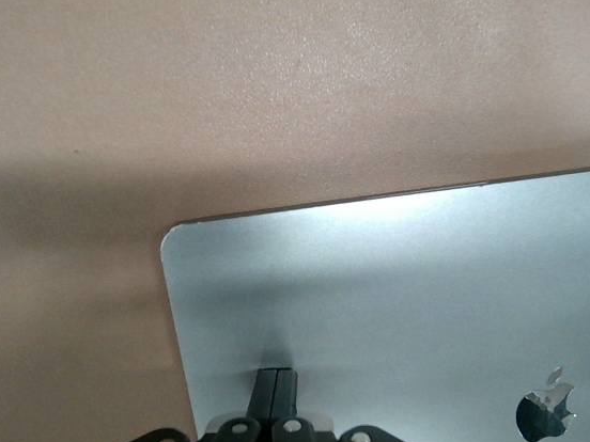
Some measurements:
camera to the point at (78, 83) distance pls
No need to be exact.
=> Roughly 5 inches.
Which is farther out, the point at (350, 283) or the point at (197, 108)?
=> That would be the point at (350, 283).
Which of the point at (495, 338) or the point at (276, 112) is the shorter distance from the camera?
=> Pretty sure it's the point at (276, 112).
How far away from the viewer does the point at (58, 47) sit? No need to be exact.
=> It's 5 inches away.
